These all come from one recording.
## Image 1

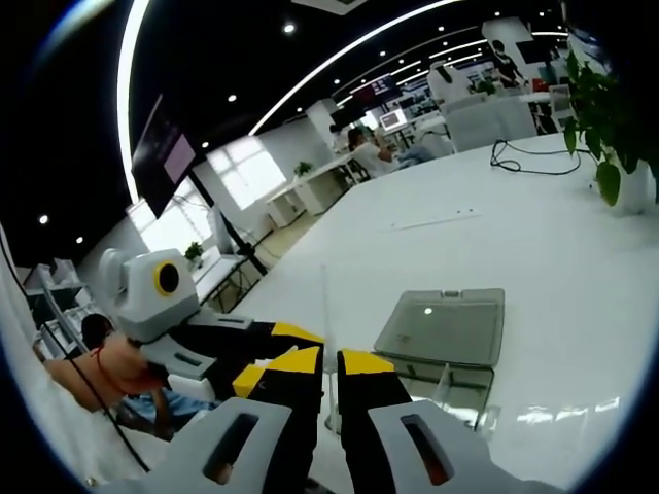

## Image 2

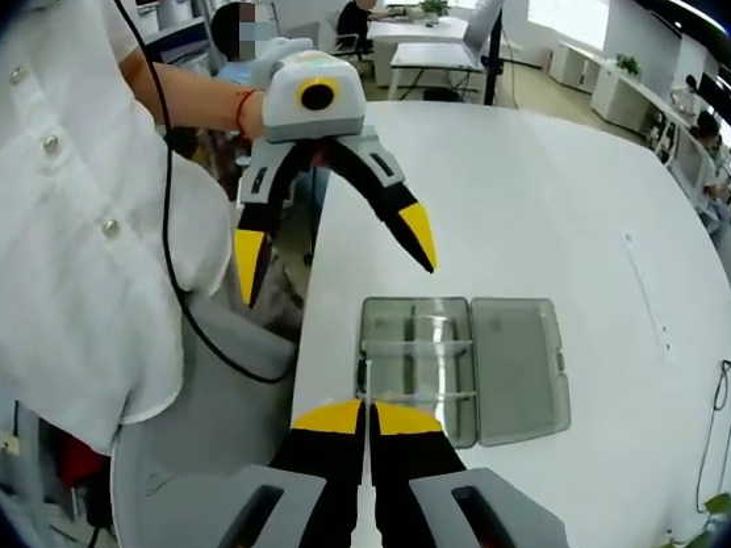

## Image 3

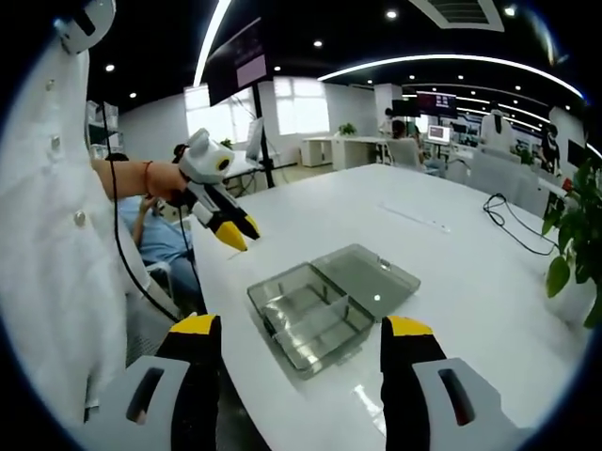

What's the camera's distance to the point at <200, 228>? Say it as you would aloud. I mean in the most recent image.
Sixty-two centimetres
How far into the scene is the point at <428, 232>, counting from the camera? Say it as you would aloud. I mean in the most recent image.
Forty-five centimetres
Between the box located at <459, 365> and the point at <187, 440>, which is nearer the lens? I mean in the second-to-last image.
The point at <187, 440>
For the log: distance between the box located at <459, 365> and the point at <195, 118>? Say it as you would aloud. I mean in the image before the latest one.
Forty-two centimetres
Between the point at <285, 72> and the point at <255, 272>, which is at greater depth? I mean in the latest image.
The point at <285, 72>
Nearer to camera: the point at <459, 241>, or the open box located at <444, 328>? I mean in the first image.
The open box located at <444, 328>
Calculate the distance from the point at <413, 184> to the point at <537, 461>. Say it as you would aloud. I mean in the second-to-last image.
Forty-five centimetres
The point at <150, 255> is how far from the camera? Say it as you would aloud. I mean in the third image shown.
Eighty-three centimetres
